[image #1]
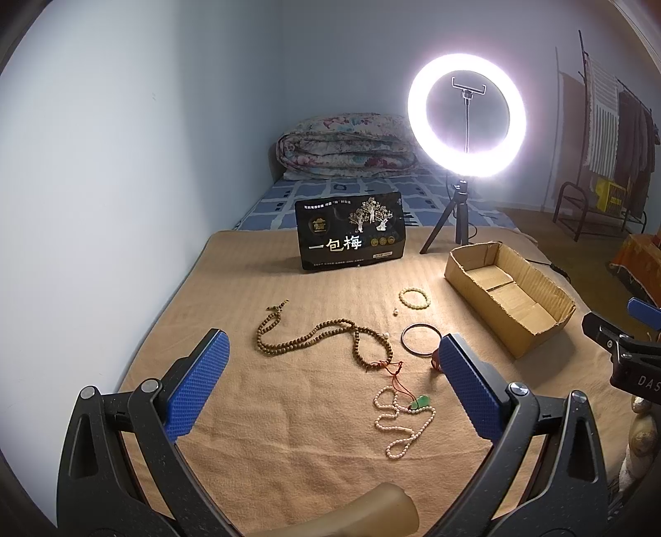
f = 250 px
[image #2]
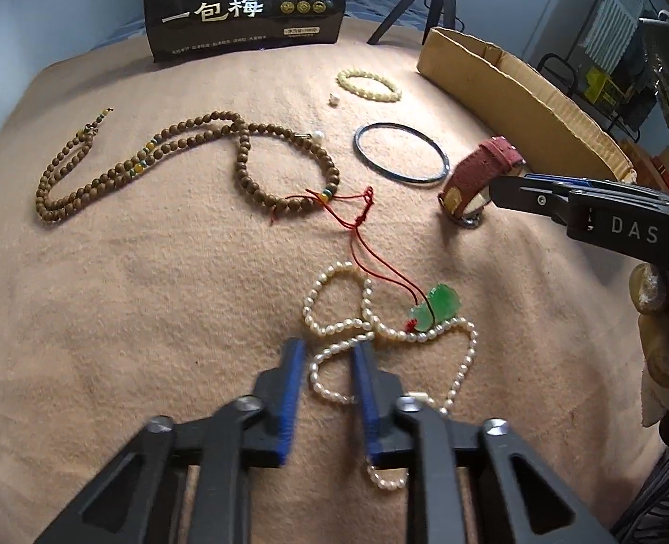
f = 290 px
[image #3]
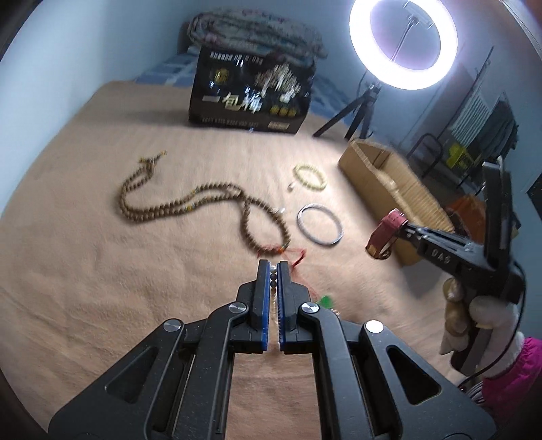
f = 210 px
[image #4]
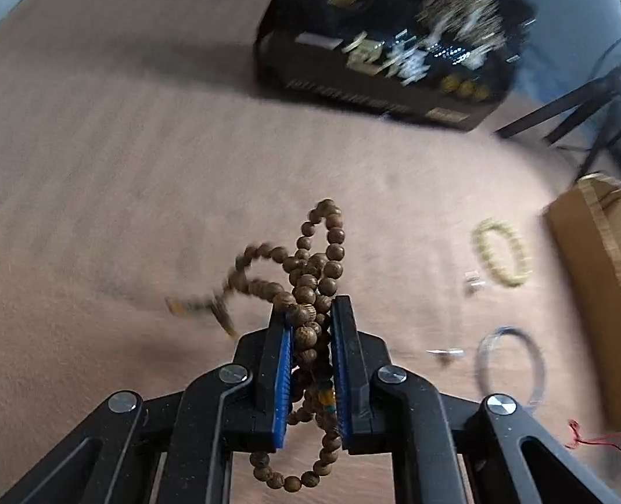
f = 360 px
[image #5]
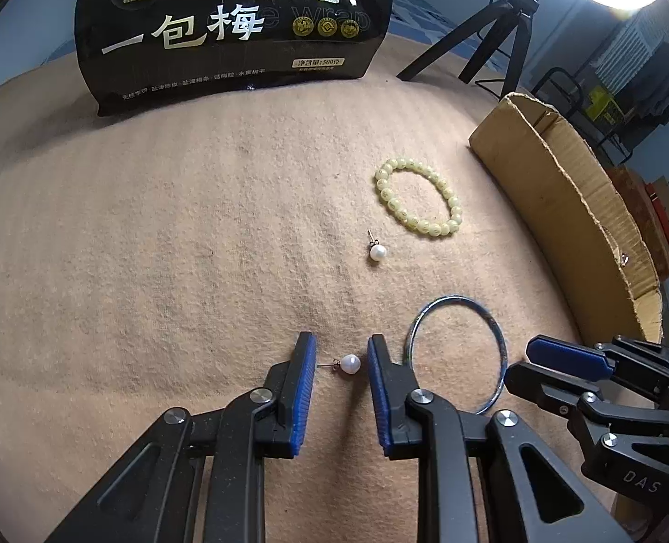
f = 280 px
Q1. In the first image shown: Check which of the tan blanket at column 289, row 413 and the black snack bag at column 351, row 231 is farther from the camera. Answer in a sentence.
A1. Of the tan blanket at column 289, row 413 and the black snack bag at column 351, row 231, the one with the larger depth is the black snack bag.

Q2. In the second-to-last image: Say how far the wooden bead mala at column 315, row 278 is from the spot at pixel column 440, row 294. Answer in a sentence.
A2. distance from the wooden bead mala at column 315, row 278 to the spot at pixel column 440, row 294 is roughly 13.9cm

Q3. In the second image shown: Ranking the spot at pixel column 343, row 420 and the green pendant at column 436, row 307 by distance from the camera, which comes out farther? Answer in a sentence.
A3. Of the two, the spot at pixel column 343, row 420 and the green pendant at column 436, row 307, the farther is the green pendant at column 436, row 307.

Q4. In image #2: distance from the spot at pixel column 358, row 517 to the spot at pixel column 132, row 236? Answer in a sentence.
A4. The distance separating the spot at pixel column 358, row 517 and the spot at pixel column 132, row 236 is roughly 17.6cm.

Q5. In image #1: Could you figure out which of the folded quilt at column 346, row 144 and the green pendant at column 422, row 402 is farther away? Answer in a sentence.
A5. Looking at the folded quilt at column 346, row 144 and the green pendant at column 422, row 402, the one further back is the folded quilt.

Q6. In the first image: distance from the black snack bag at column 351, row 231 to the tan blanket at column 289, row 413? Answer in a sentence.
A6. Measured point to point, the black snack bag at column 351, row 231 and the tan blanket at column 289, row 413 are 37.6cm apart.

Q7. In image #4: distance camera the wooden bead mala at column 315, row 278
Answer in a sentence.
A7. The camera sees the wooden bead mala at column 315, row 278 at a depth of 12.4cm.

